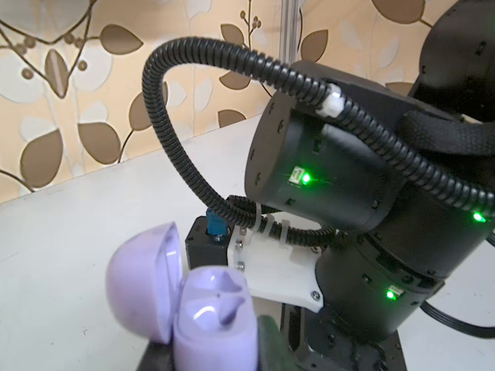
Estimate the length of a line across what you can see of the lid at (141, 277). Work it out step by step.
Real span ~ 2.0 cm
Endpoints: (106, 270), (180, 285)
Span in the image = sqrt((180 - 106)**2 + (285 - 270)**2) = 76 px
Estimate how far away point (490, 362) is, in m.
0.27
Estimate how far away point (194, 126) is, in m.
0.77
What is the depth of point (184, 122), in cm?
75.3
